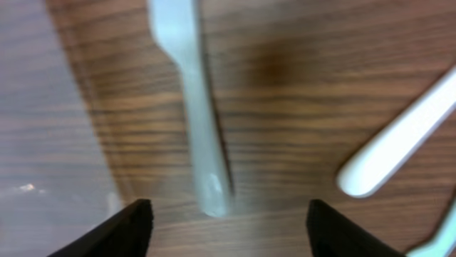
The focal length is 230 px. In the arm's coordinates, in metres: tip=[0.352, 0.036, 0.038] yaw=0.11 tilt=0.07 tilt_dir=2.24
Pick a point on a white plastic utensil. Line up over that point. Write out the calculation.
White plastic utensil: pixel (383, 154)
Going straight down, the gripper lands at: (228, 158)
Error right in the image ≈ 0.087 m
Error up in the image ≈ 0.006 m
Image right, in the arm's axes = (cos(yaw), sin(yaw)) = (cos(0.11), sin(0.11)) = (0.994, 0.110)
Image up, in the arm's axes = (-sin(yaw), cos(yaw)) = (-0.110, 0.994)
Move = error right × image right + error up × image up = 0.087 × (0.994, 0.110) + 0.006 × (-0.110, 0.994) = (0.086, 0.016) m
Target = tip + move = (0.352, 0.036) + (0.086, 0.016) = (0.438, 0.052) m
Length of the move = √(0.086² + 0.016²) = 0.087 m
Lined up before moving (within 0.02 m)? 0.087 ≥ 0.02, so no
